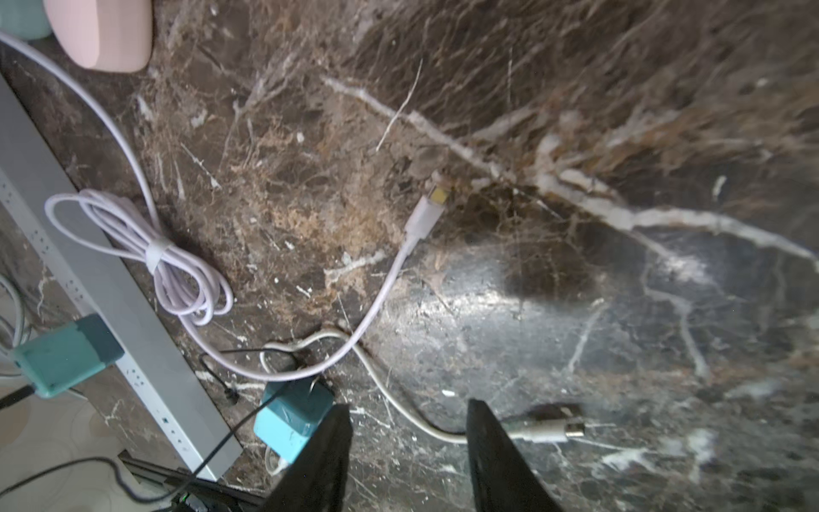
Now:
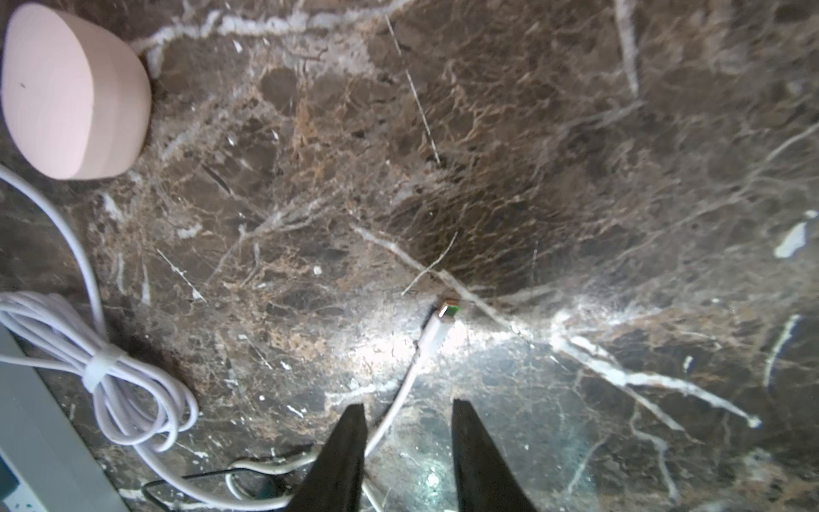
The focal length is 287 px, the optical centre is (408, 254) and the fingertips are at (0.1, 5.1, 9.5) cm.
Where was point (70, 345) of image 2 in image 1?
[135, 236]
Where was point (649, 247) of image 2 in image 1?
[657, 20]
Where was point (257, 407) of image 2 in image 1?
[274, 289]
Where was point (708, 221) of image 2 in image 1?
out of view
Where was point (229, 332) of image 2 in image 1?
[242, 217]
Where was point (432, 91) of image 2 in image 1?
out of view
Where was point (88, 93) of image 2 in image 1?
out of view
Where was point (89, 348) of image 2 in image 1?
[146, 237]
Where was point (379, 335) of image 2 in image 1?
[362, 201]
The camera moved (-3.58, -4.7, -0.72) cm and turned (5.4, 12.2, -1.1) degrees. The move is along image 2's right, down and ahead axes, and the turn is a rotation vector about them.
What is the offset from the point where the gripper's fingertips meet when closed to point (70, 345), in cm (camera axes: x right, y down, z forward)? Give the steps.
Match in image 1: (135, 236)
Lens distortion: small
Corrected for the turn = (135, 236) rotated by (-5.4, -12.2, 1.1) degrees = (-12, 254)
Parallax in y = 254 − 345 = -91 px
Pixels from centre = 254 − 254 = 0 px
Depth = (focal length × move down − pixels from centre × move ahead) / parallax = (287 × (-4.7) − 0 × (-0.72)) / (-91) = (-1348.9 − 0) / (-91) = -1348.9 / (-91) = 14.8 cm
Right of the camera ≈ -17.5 cm
Down from the camera ≈ 4.4 cm
Offset = (right, down, depth) − fingertips = (-17.5, 4.4, 14.8) − (0.1, 5.1, 9.5) = (-17.6, -0.7, 5.3) cm
If I closed now, would that point be between the fingertips? no
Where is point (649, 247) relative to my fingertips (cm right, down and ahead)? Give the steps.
Match in image 1: (657, 20)
Lens distortion: small
Corrected for the turn = (657, 20) rotated by (-5.4, -12.2, 1.1) degrees = (558, 92)
Parallax in y = 92 − 247 = -155 px
Pixels from centre = 92 − 254 = -162 px
Depth = (focal length × move down − pixels from centre × move ahead) / parallax = (287 × (-4.7) − (-162) × (-0.72)) / (-155) = (-1348.9 − 116.64) / (-155) = -1465.54 / (-155) = 9.5 cm
Right of the camera = (x − centre x) × depth / focal length = (649 − 408) × 9.5 / 287 = 8.0 cm
Down from the camera = (y − centre y) × depth / focal length = (247 − 254) × 9.5 / 287 = -0.2 cm
Offset = (right, down, depth) − fingertips = (8.0, -0.2, 9.5) − (0.1, 5.1, 9.5) = (7.9, -5.3, 0.0) cm
If I closed now, would that point be between the fingertips? no
